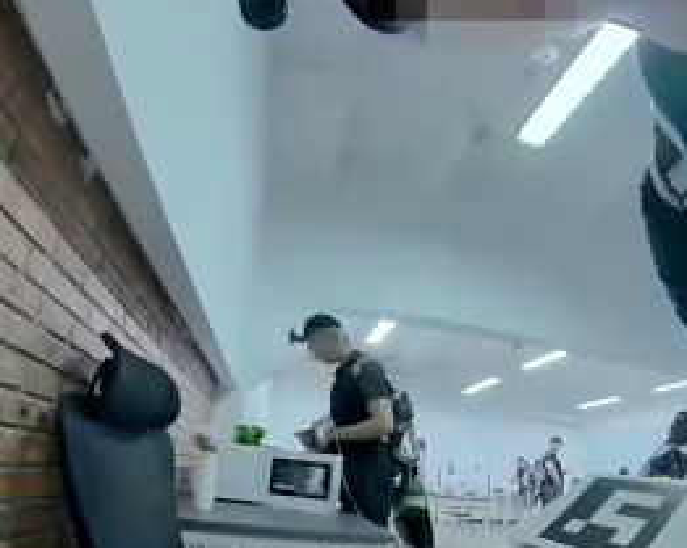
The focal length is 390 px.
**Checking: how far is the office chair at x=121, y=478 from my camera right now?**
2.1 feet

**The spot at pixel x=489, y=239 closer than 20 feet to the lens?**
yep

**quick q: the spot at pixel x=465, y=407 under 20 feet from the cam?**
yep

